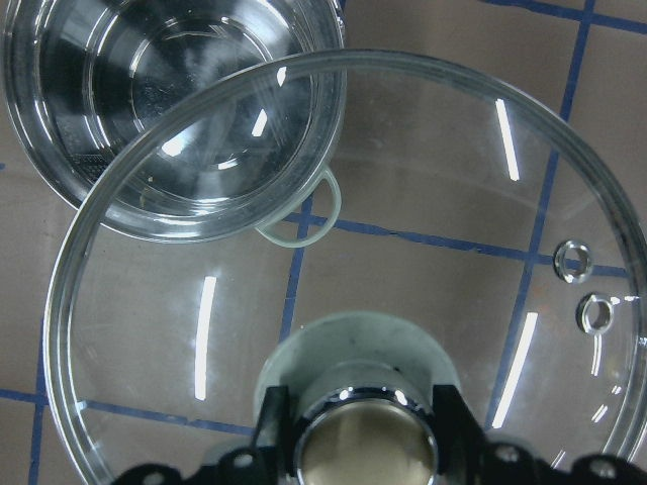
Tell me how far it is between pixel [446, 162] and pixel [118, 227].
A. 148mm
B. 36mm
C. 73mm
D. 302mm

D

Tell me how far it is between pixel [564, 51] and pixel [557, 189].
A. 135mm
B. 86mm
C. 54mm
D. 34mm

A

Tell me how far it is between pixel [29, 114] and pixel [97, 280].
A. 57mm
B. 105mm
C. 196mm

C

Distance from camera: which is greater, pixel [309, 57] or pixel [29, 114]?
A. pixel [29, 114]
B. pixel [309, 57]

A

